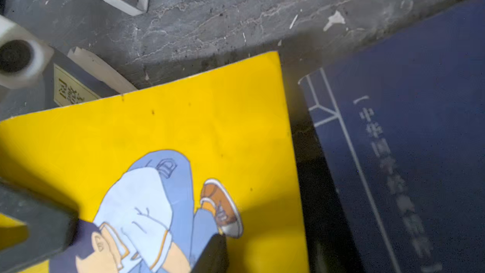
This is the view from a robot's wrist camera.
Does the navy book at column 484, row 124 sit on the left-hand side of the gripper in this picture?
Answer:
no
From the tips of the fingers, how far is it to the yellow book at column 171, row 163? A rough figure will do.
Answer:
around 5 centimeters
